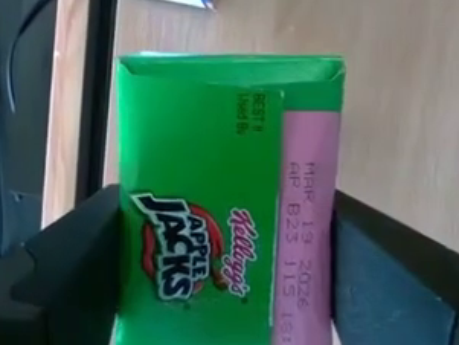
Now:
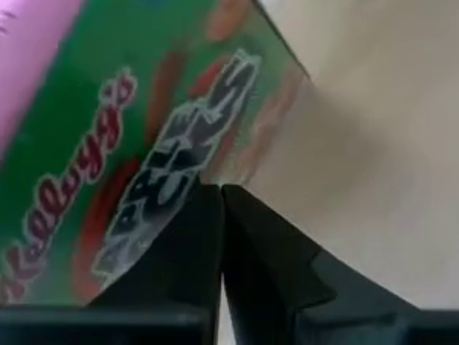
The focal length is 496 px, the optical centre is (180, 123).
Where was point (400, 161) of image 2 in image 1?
[344, 127]
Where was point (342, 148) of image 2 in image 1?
hidden
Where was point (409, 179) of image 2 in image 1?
[354, 137]
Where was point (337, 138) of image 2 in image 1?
hidden
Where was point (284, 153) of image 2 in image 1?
hidden
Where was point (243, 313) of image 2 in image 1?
on the gripper
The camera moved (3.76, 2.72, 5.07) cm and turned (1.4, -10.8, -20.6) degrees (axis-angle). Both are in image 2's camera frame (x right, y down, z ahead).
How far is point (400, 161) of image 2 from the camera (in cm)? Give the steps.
In image 1: (344, 127)
Lens distortion: small
Without the rotation = (344, 127) rotated by (-1.4, 10.8, 20.6) degrees = (439, 220)
Parallax in y = 220 - 161 = 59 px
Pixels from centre = 220 - 123 = 97 px
Depth = (focal length * move down - pixels from centre * move ahead) / parallax = (496 * 2.72 - 97 * 5.07) / 59 = (1349.12 - 491.79) / 59 = 857.33 / 59 = 14.5 cm
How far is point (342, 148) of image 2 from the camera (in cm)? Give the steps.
In image 1: hidden, so can't triangulate
Depth: about 14.9 cm
